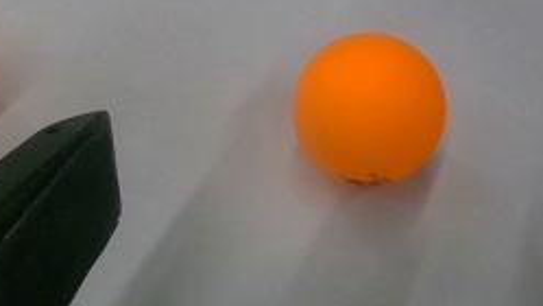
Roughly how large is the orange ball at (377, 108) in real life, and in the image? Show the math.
Real span ≈ 3.8 cm
Opposite edges: (293, 108), (445, 108)
Apparent span = 445 - 293 = 152 px
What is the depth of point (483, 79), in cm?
16.5
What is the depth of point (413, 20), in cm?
18.0
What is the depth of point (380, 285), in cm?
11.9
